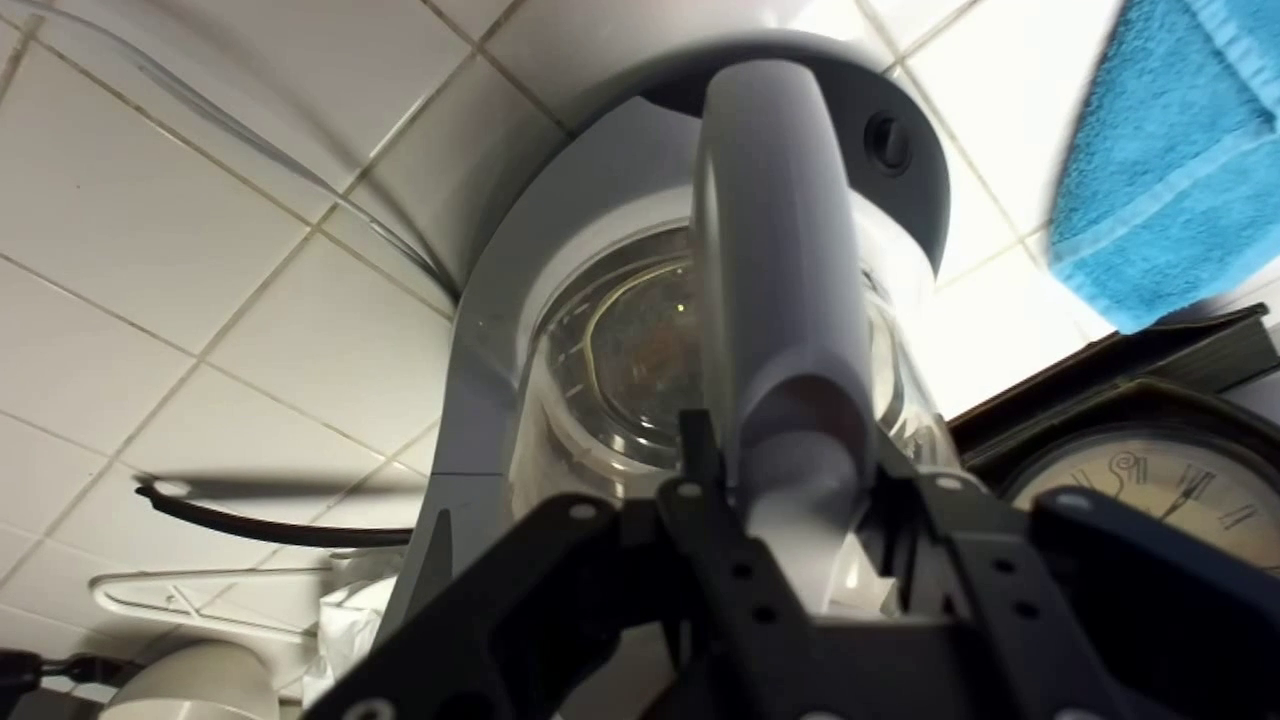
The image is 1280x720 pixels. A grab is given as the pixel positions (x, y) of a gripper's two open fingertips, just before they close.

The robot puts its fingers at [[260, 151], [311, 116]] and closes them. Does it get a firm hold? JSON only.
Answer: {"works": true}

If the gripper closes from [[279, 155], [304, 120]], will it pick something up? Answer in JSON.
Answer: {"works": true}

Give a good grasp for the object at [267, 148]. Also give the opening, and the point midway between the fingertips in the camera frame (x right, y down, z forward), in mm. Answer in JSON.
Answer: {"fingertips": [[307, 193], [357, 160]], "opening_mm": 28, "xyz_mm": [-128, -76, 299]}

